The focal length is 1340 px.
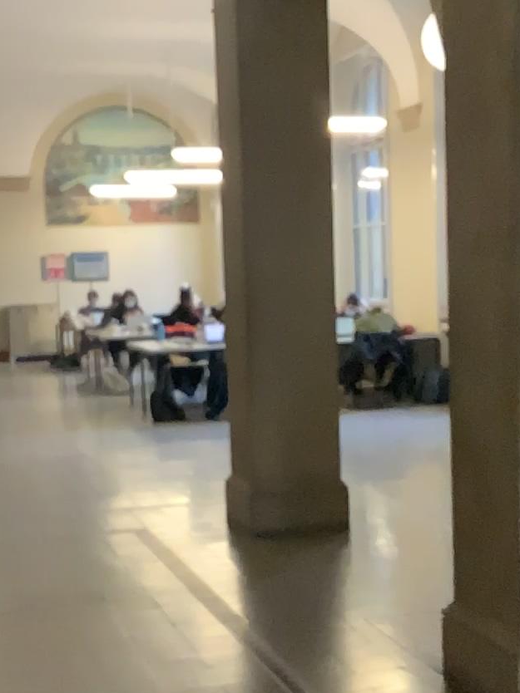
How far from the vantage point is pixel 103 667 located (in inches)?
195

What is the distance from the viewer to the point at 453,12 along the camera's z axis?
14.7 ft

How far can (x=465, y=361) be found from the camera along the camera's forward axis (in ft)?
15.0

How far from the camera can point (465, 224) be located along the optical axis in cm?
447
